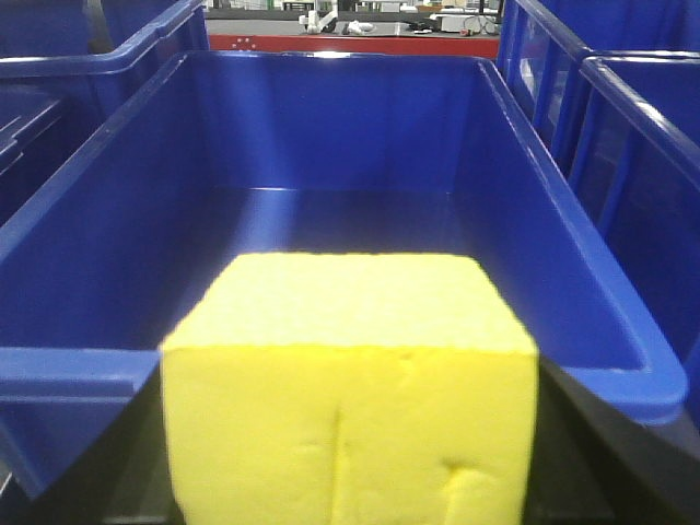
(1) whats closer to the camera the empty blue bin @ (66, 365) or the yellow foam block @ (351, 383)
Solution: The yellow foam block is nearer the lens.
(2) Let me know the depth of pixel (102, 325).
Solution: Close to 414 mm.
(3) dist the yellow foam block @ (351, 383) to the empty blue bin @ (66, 365)?
Solution: Roughly 219 mm in a straight line.
(4) Please verify whether the lens is less than 40 mm from pixel (341, 306). Answer yes or no.
Solution: No.
(5) When you look at this photo, can you tell me which of the two, pixel (459, 445) or pixel (84, 401), is positioned farther away from the camera that took it?
Solution: Pixel (84, 401) lies farther out.
(6) How much further away from here is pixel (229, 74) than pixel (653, 228)?
Solution: That's about 140 mm.
(7) Along the viewing direction, how far away is pixel (555, 183)?
Solution: It's 388 mm away.
